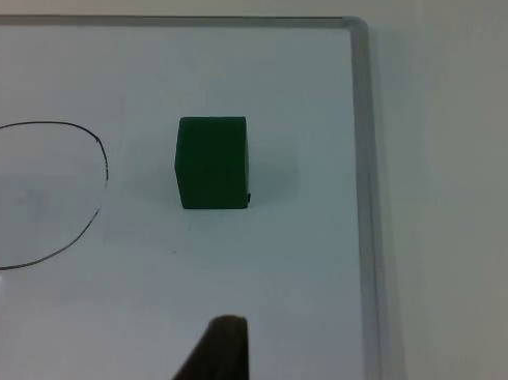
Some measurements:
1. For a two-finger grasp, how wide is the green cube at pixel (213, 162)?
50mm.
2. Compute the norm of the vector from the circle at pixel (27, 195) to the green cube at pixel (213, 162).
158mm.
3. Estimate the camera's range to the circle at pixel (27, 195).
485mm.
